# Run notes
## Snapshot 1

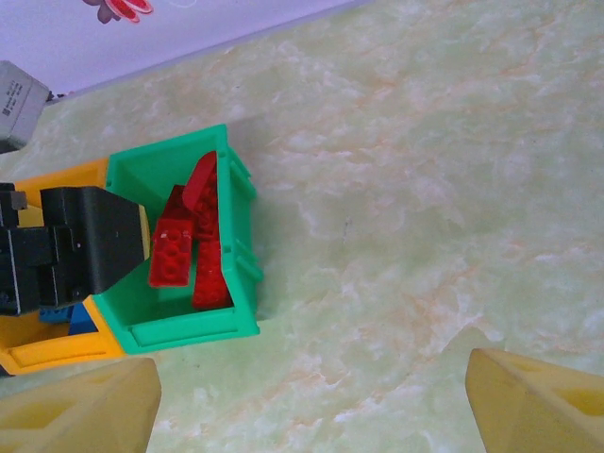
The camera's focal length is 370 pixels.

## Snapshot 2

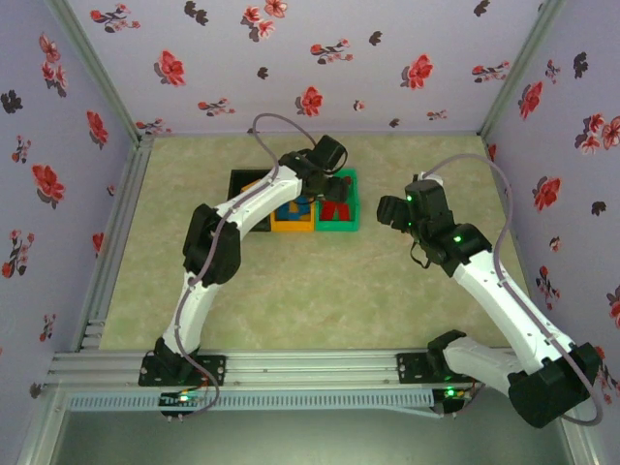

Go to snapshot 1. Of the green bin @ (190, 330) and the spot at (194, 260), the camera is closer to the green bin @ (190, 330).
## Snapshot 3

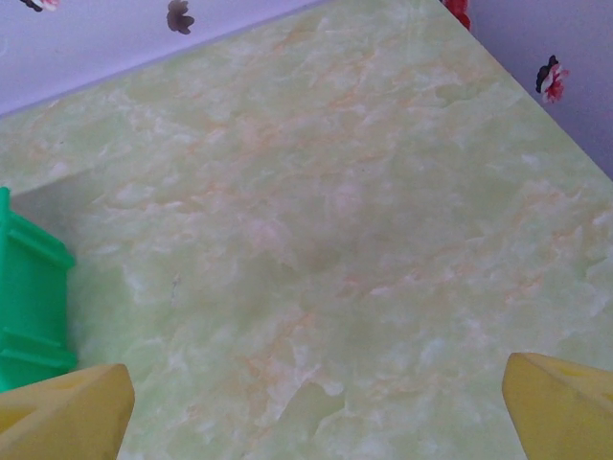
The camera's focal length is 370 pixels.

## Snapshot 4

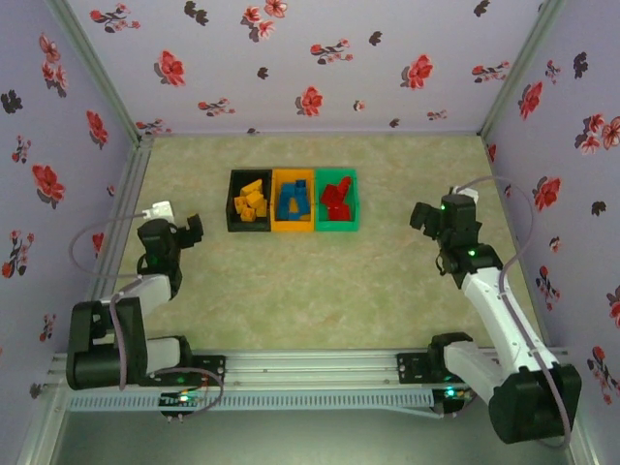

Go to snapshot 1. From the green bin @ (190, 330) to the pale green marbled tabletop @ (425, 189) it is 24 cm.
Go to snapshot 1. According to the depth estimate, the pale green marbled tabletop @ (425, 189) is 34 cm from the camera.
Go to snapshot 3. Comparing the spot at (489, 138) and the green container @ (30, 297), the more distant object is the spot at (489, 138).
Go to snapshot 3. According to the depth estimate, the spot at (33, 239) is 29 cm from the camera.
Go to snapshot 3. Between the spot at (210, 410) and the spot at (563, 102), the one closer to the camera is the spot at (210, 410).
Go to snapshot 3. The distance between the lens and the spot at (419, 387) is 25 cm.
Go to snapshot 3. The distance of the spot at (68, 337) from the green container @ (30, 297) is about 5 cm.
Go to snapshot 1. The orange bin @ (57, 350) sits 32 cm from the camera.
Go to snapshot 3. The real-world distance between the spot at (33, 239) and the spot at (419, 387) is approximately 31 cm.
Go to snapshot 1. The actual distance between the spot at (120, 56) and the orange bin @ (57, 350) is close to 41 cm.
